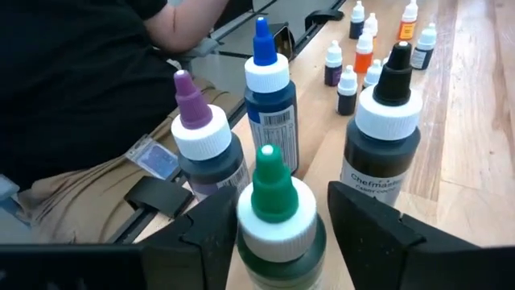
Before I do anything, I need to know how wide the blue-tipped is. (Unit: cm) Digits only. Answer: 1.2
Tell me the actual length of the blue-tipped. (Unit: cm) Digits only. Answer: 2.5
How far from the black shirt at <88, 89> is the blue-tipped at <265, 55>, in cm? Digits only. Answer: 47.9
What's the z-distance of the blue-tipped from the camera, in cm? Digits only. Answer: 15.4
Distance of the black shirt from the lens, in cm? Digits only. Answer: 49.7
